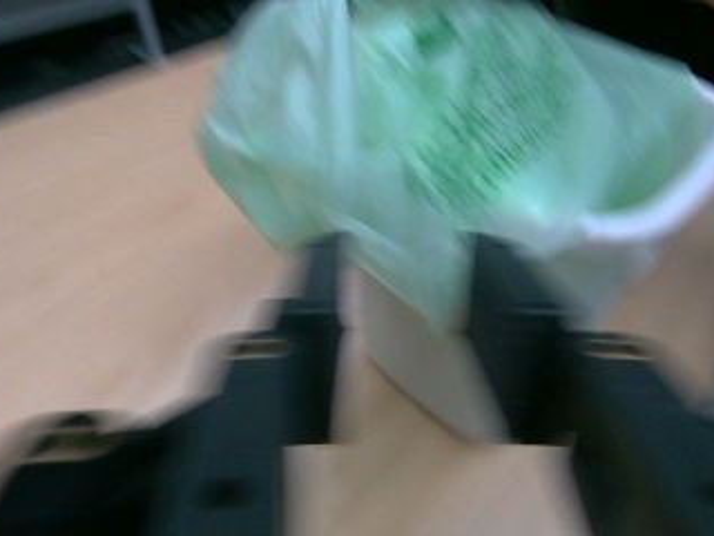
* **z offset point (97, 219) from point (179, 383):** 9.6 centimeters
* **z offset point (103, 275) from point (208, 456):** 27.5 centimeters
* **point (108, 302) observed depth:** 31.1 centimeters
